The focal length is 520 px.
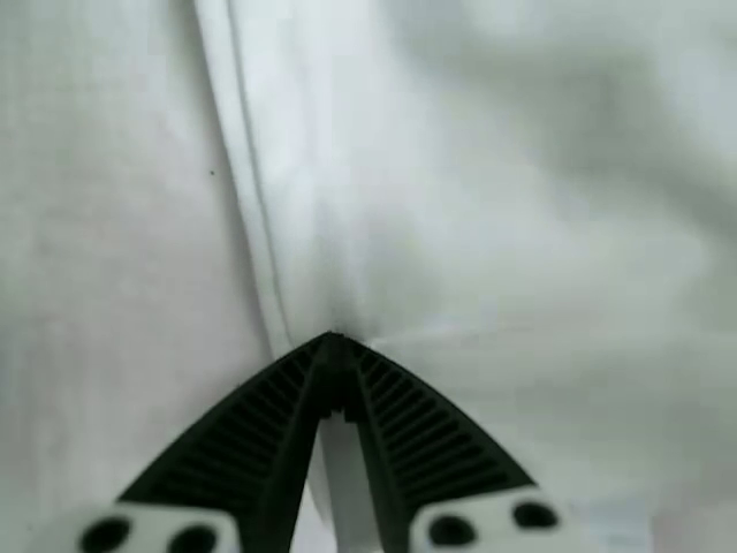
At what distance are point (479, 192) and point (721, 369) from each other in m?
0.074

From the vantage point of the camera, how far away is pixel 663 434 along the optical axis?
0.130 m

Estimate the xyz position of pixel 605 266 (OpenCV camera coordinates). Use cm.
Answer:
(5.7, -0.2, 12.5)

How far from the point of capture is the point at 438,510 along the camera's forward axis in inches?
2.98

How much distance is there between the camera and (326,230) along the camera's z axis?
0.403 feet

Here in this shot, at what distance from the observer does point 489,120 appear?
12.1cm

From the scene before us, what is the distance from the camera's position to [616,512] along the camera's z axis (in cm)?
13.3

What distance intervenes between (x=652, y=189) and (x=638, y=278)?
0.069 feet

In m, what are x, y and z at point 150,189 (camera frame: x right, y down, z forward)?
(-0.050, -0.020, 0.121)

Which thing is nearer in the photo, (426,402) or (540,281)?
(426,402)

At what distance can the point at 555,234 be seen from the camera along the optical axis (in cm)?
12.5

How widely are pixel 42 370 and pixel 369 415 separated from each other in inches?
3.38

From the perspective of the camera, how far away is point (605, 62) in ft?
0.390

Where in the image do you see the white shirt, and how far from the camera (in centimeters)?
(461, 173), 12.2 centimeters

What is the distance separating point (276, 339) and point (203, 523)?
0.057 meters

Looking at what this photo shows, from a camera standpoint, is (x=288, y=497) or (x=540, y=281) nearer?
(x=288, y=497)

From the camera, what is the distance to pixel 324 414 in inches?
4.68
